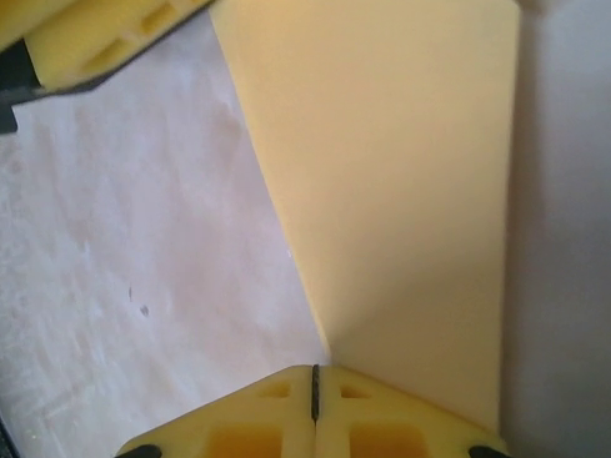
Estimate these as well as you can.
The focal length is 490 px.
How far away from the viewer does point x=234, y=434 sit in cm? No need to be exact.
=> About 7 cm
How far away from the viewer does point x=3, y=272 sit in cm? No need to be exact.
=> About 28 cm
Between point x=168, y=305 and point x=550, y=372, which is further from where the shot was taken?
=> Point x=168, y=305
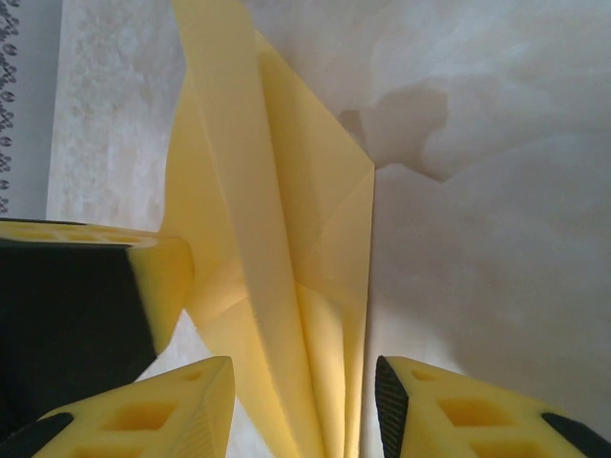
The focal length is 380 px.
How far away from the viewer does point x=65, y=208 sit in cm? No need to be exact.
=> About 42 cm
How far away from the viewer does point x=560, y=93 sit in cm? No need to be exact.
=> About 8 cm
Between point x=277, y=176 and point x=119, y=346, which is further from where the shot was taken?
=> Point x=277, y=176
